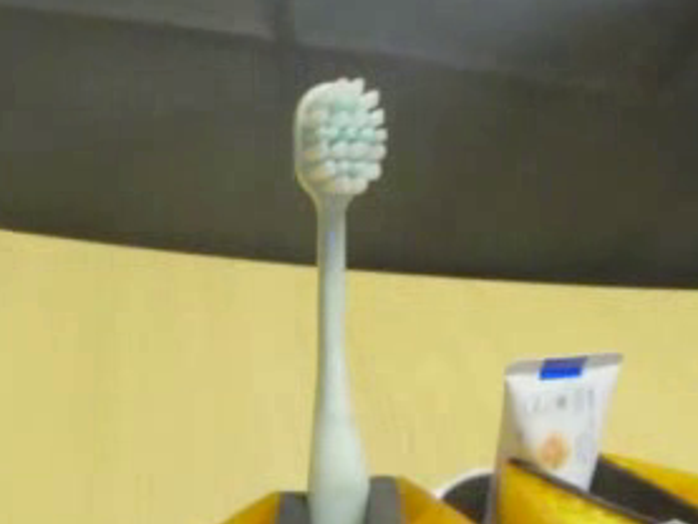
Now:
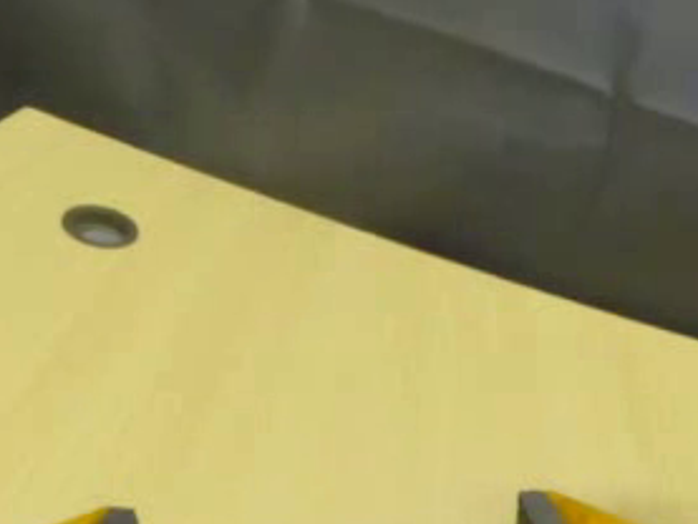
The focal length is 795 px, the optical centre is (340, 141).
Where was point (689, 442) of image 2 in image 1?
[421, 394]
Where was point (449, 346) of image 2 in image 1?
[140, 338]
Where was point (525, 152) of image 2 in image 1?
[201, 119]
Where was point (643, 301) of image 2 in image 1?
[376, 247]
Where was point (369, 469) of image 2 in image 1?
[45, 489]
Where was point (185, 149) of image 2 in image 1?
out of view
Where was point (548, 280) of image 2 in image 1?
[267, 247]
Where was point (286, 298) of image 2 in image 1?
out of view
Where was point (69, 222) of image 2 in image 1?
out of view
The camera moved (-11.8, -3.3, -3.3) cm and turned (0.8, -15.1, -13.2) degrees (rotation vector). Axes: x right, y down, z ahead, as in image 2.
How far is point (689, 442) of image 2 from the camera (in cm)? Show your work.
In image 1: (421, 394)
Lens distortion: too large to triangulate
Depth by eye ≈ 55.6 cm
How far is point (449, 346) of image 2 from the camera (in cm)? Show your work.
In image 1: (140, 338)
Lens distortion: too large to triangulate
Depth by eye ≈ 60.4 cm
